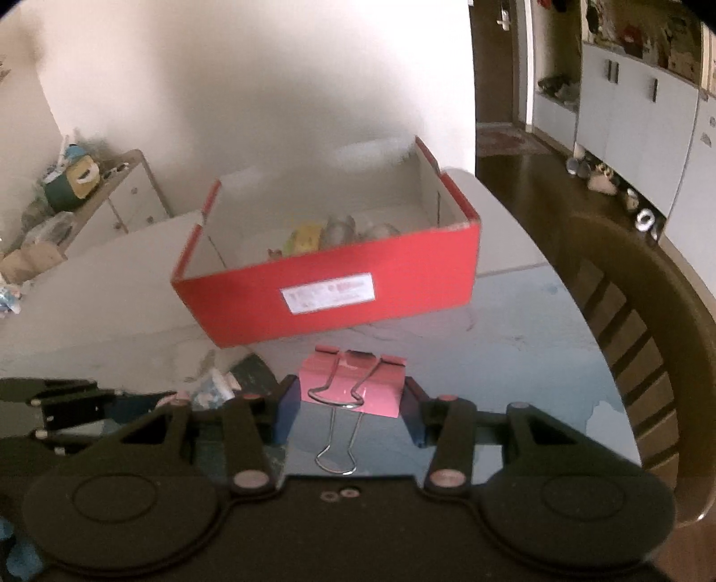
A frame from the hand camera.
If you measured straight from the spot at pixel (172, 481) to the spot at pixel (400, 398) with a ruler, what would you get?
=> 3.8 in
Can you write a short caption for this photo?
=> A robot gripper holds a pink binder clip in front of an open red box on a table.
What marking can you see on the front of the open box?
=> There is a white rectangular label with small print stuck on its red front side.
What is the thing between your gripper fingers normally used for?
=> Holding sheets of paper together
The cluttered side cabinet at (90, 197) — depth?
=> 33.6 in
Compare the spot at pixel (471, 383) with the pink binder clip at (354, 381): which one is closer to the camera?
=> the pink binder clip at (354, 381)
